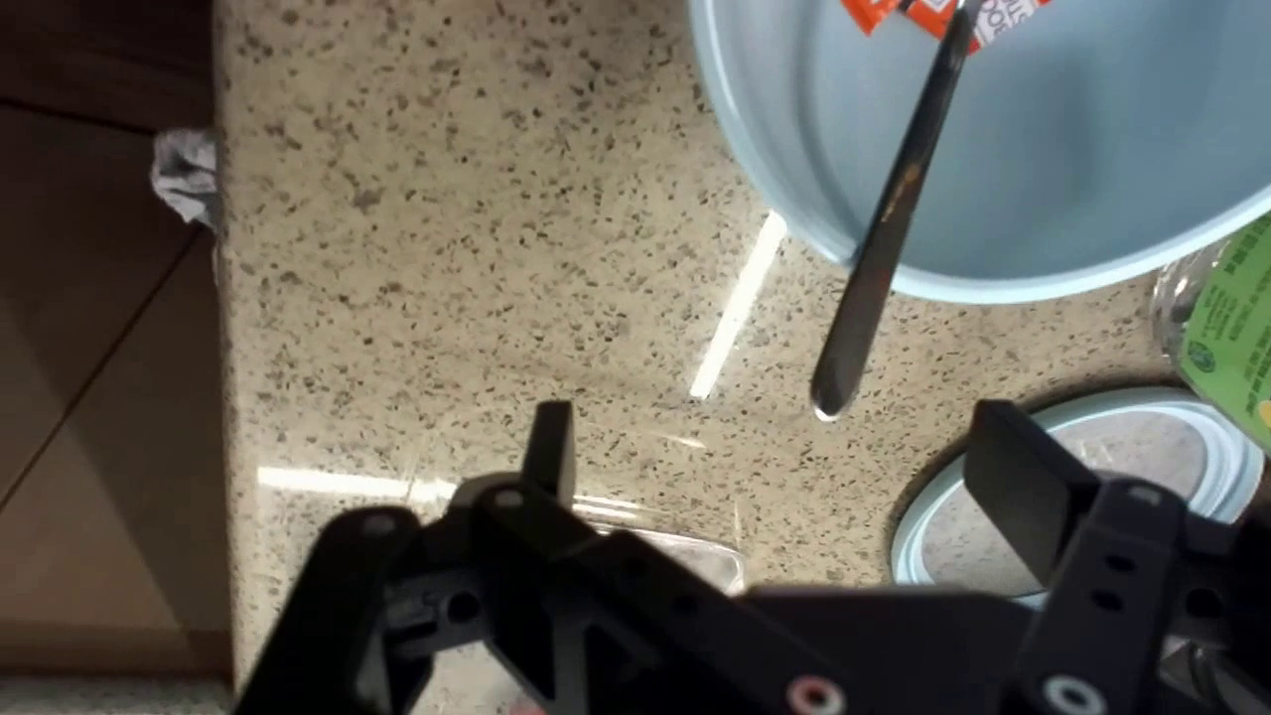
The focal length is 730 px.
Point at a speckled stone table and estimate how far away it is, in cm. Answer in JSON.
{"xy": [446, 247], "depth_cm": 25.2}
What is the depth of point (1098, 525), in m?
0.103
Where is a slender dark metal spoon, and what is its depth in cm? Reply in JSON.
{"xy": [900, 195], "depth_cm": 17.2}
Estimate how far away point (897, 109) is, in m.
0.223
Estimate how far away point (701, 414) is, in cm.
31.7
